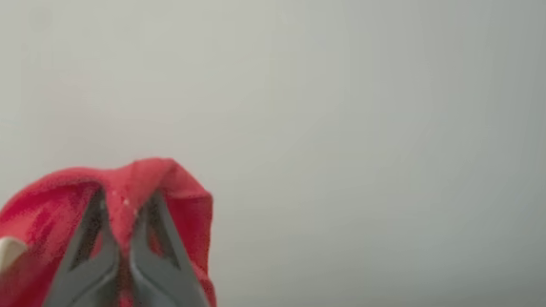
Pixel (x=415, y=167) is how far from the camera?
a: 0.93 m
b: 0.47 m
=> b
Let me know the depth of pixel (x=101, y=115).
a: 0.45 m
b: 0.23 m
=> a
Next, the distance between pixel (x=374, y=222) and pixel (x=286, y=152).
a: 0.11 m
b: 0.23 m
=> a
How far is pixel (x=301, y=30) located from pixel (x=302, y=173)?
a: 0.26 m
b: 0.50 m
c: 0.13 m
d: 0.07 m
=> c
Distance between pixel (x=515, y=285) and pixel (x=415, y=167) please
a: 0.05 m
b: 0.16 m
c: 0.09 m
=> b
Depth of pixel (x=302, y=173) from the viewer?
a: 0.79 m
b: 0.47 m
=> b
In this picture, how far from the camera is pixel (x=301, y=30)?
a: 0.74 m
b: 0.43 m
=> b
